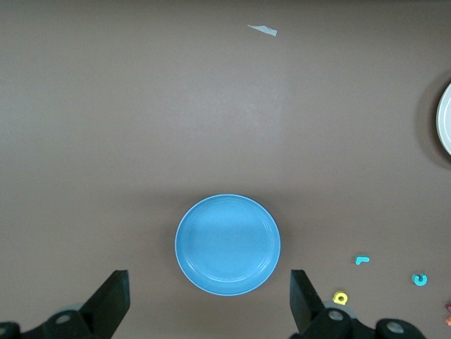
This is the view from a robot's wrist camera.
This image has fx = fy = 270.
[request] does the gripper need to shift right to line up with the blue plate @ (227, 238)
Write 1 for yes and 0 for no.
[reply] 1
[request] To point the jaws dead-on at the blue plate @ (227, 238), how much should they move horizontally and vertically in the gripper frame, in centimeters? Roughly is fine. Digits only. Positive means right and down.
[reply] [1, 10]
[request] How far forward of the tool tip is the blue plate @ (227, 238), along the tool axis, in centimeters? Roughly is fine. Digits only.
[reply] 36
